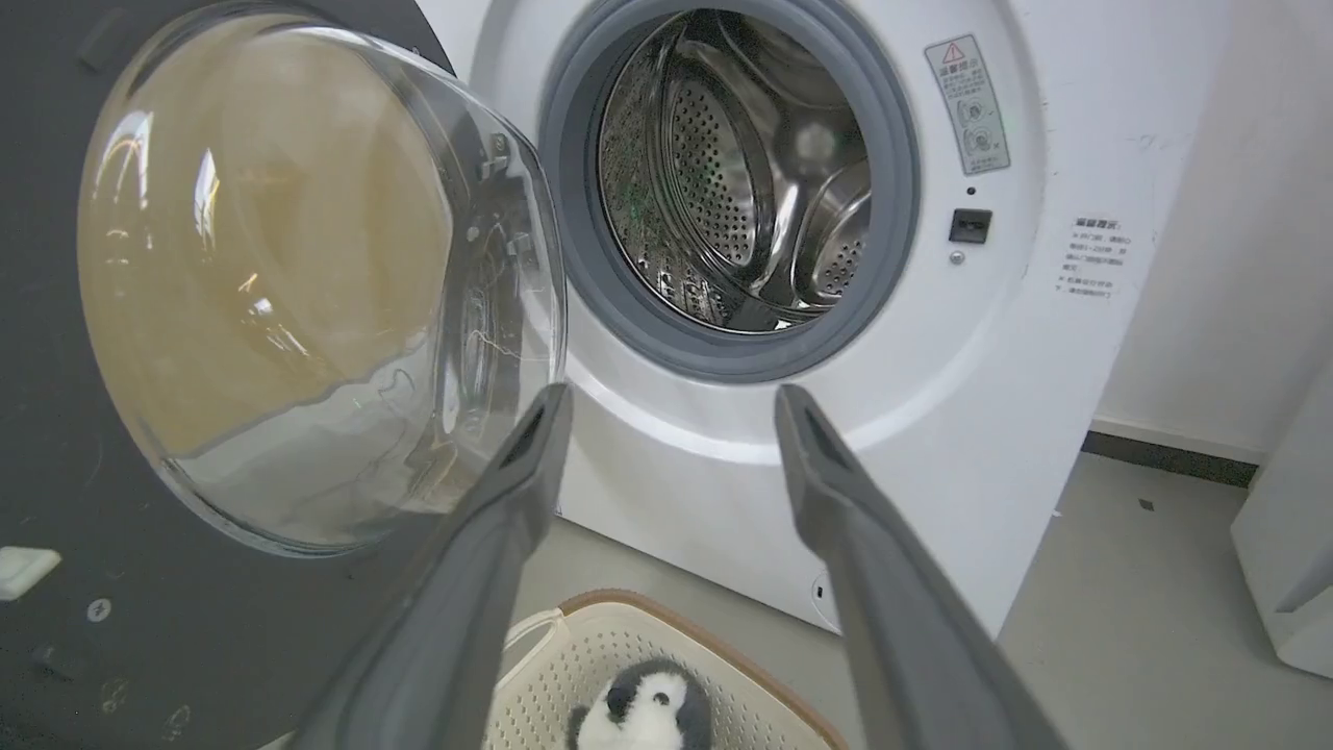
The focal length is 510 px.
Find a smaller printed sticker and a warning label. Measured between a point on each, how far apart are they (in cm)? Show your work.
Smaller printed sticker: pixel (1092, 255), depth ≈ 29.0 cm
Warning label: pixel (967, 103), depth ≈ 30.1 cm
Difference across the image ≈ 11.4 cm
Depth difference = 30.1 − 29.0 = 1.1 cm
Straight-line distance = √(difference across the image² + depth difference²) = √(11.4² + 1.1²) = 11.5 cm
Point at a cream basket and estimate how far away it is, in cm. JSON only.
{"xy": [642, 607], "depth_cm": 47.2}
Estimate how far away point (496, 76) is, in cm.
46.2
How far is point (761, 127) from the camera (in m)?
0.72
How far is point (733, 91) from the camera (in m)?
0.72
